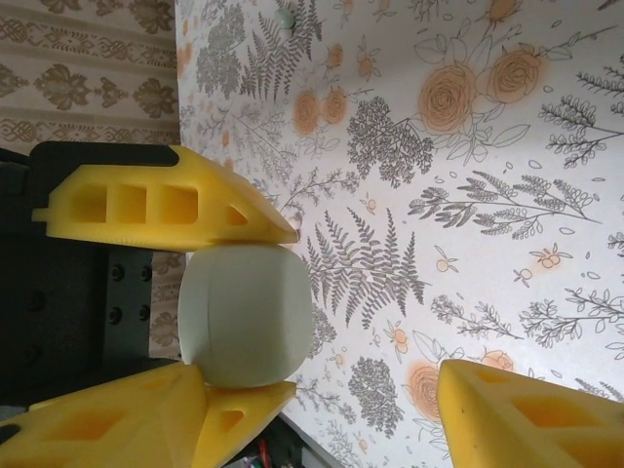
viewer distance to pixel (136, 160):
10.0 cm
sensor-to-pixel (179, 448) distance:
8.1 cm
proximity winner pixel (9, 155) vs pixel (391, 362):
Pixel (9, 155)
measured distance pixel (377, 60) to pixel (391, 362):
22.3 cm
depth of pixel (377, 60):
27.3 cm
